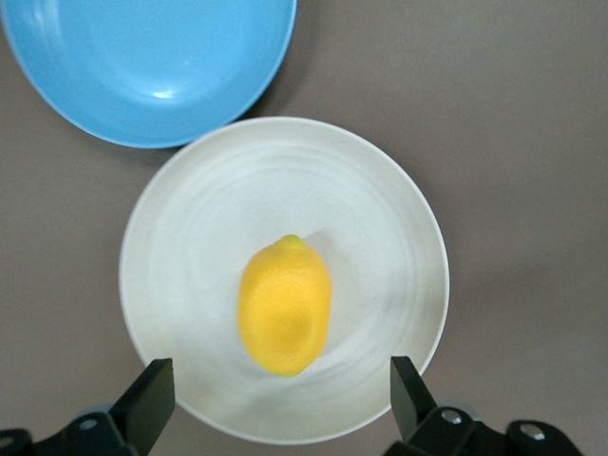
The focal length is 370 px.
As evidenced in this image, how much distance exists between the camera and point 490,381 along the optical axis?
0.273 metres

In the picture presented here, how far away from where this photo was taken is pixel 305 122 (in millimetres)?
231

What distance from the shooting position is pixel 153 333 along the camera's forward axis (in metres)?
0.260

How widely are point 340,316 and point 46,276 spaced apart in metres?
0.237

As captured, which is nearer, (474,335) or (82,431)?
(82,431)

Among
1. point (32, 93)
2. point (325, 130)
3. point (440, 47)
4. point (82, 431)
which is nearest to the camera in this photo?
point (82, 431)

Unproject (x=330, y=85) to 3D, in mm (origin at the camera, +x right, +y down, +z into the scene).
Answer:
(17, -102, 260)

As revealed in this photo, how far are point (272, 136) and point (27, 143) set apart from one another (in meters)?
0.196

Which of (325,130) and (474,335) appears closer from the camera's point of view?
(325,130)

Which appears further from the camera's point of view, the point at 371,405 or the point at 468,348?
the point at 468,348

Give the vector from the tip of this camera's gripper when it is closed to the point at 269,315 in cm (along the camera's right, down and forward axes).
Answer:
(-1.1, -0.9, 5.2)

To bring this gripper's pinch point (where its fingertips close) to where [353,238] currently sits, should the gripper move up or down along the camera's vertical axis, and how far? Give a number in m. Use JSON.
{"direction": "up", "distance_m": 0.053}

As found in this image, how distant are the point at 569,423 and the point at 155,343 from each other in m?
0.310

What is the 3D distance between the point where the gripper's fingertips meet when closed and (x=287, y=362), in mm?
56

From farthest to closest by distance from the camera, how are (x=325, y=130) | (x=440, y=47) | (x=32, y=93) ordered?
1. (x=32, y=93)
2. (x=440, y=47)
3. (x=325, y=130)

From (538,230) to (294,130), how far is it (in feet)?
0.621

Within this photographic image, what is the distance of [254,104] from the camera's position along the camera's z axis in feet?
0.864

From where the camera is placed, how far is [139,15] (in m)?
0.259

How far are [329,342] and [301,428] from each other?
6.1 cm

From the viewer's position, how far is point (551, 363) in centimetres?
26.8

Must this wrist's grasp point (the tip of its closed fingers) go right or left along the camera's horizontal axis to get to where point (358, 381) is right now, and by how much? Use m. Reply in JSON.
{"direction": "right", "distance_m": 0.048}

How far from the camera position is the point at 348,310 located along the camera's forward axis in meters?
0.268

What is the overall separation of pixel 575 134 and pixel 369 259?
169mm

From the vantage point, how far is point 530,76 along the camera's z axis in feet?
0.830

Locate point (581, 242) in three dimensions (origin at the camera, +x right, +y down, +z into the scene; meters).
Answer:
(0.198, 0.010, 0.262)

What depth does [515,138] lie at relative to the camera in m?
0.258

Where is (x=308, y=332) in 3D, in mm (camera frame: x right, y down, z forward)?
(1, 60, 216)
